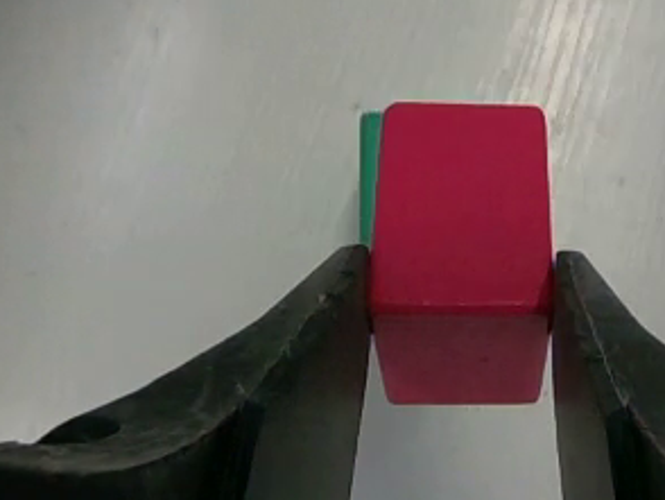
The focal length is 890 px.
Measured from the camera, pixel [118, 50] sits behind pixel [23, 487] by 28 cm.
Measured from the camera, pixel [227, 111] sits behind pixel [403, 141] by 17 cm.
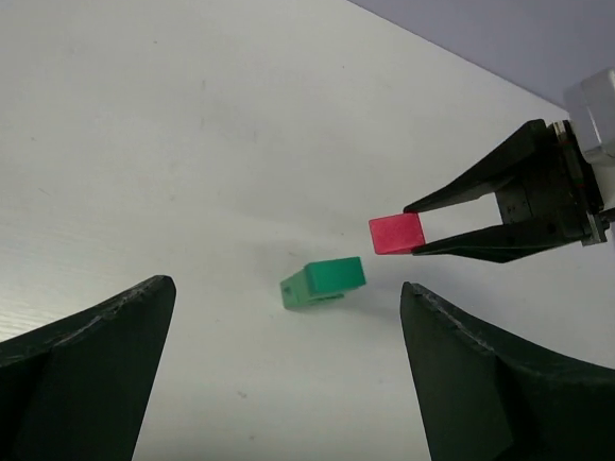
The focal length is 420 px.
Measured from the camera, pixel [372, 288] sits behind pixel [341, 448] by 9 cm.
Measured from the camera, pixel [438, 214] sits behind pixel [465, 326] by 51 cm.
